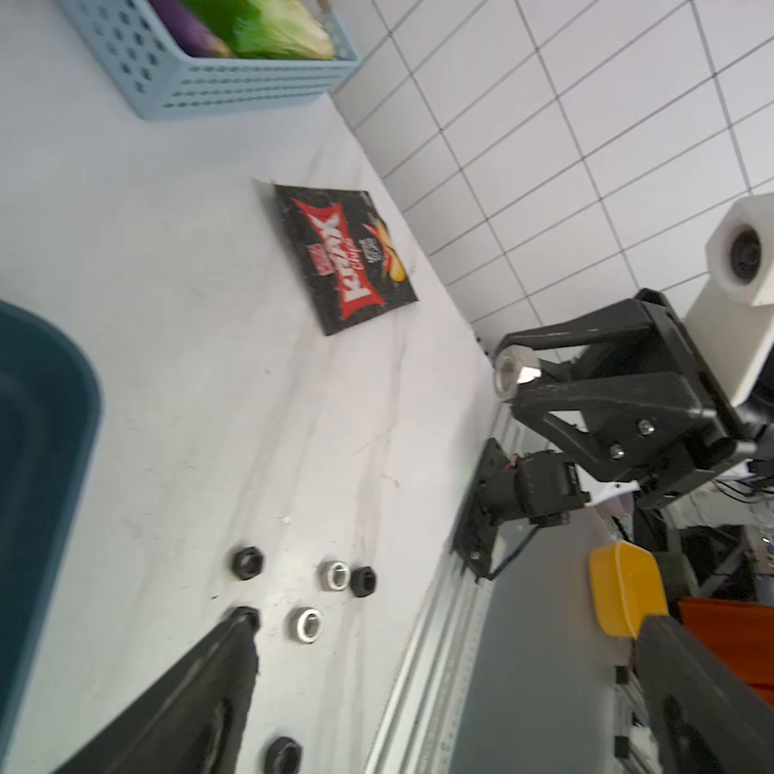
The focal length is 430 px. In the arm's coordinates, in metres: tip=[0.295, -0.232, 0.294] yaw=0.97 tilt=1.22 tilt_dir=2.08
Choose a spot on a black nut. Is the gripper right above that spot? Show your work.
Black nut: pixel (246, 560)
Going straight down, the gripper lands at: (58, 654)
Error right in the image ≈ 0.102 m
Error up in the image ≈ 0.061 m
Image right, in the arm's axes = (cos(yaw), sin(yaw)) = (cos(0.97), sin(0.97)) = (0.565, 0.825)
Image up, in the arm's axes = (-sin(yaw), cos(yaw)) = (-0.825, 0.565)
Move = error right × image right + error up × image up = 0.102 × (0.565, 0.825) + 0.061 × (-0.825, 0.565) = (0.007, 0.119) m
Target = tip + move = (0.295, -0.232) + (0.007, 0.119) = (0.302, -0.113) m
Length of the move = √(0.007² + 0.119²) = 0.119 m
Lined up (within 0.02 m)? 0.119 ≥ 0.02, so no
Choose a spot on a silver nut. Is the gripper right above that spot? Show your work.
Silver nut: pixel (517, 364)
Going straight down, the gripper lands at: (58, 654)
Error right in the image ≈ 0.079 m
Error up in the image ≈ 0.111 m
Image right, in the arm's axes = (cos(yaw), sin(yaw)) = (cos(0.97), sin(0.97)) = (0.565, 0.825)
Image up, in the arm's axes = (-sin(yaw), cos(yaw)) = (-0.825, 0.565)
Move = error right × image right + error up × image up = 0.079 × (0.565, 0.825) + 0.111 × (-0.825, 0.565) = (-0.047, 0.128) m
Target = tip + move = (0.295, -0.232) + (-0.047, 0.128) = (0.248, -0.104) m
Length of the move = √((-0.047)² + 0.128²) = 0.136 m
Lined up (within 0.02 m)? 0.136 ≥ 0.02, so no
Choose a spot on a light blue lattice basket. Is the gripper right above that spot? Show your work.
Light blue lattice basket: pixel (173, 84)
Going straight down, the gripper lands at: (58, 654)
Error right in the image ≈ -0.072 m, after correcting for the viewing angle (in raw pixels, the point is right of the landing spot)
Error up in the image ≈ 0.376 m
Image right, in the arm's axes = (cos(yaw), sin(yaw)) = (cos(0.97), sin(0.97)) = (0.565, 0.825)
Image up, in the arm's axes = (-sin(yaw), cos(yaw)) = (-0.825, 0.565)
Move = error right × image right + error up × image up = -0.072 × (0.565, 0.825) + 0.376 × (-0.825, 0.565) = (-0.351, 0.153) m
Target = tip + move = (0.295, -0.232) + (-0.351, 0.153) = (-0.056, -0.079) m
Length of the move = √((-0.351)² + 0.153²) = 0.383 m
Lined up (within 0.02 m)? 0.383 ≥ 0.02, so no
